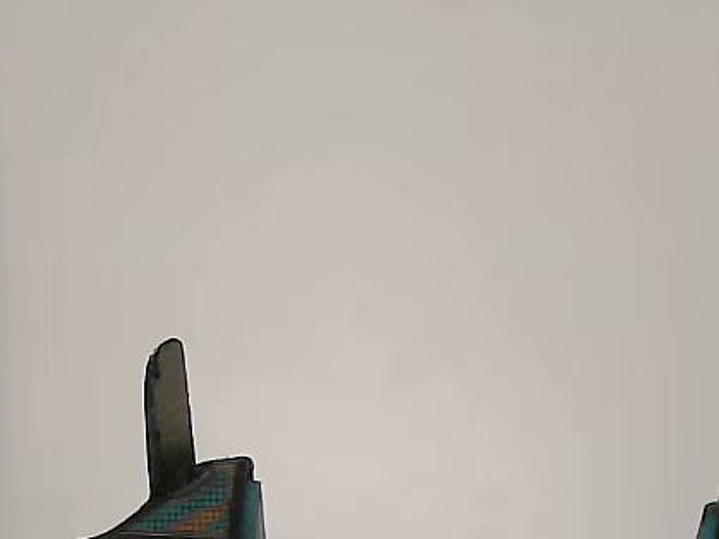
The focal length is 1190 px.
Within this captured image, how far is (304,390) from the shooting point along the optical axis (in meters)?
0.274

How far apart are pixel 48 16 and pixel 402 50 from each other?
10.0 cm

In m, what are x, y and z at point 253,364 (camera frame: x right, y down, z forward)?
(-0.025, 0.022, 0.278)

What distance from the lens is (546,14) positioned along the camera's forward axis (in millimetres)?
312

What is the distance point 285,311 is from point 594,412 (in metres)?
0.077

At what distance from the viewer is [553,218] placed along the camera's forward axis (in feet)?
0.949

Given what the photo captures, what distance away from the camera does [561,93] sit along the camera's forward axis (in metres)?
0.302

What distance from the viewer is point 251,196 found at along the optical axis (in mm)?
294

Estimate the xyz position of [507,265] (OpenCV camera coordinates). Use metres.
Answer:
(0.036, -0.001, 0.285)

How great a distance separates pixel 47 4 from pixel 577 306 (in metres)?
0.169

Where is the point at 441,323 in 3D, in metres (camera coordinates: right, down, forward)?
(0.019, 0.013, 0.280)

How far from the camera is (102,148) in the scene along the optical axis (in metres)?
0.300

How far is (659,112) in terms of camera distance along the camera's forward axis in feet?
0.981

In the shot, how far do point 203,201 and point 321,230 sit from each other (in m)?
0.031

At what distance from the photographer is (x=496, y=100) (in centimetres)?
30.2

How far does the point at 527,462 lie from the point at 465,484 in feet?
0.050

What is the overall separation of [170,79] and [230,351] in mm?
77

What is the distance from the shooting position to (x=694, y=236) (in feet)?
0.939
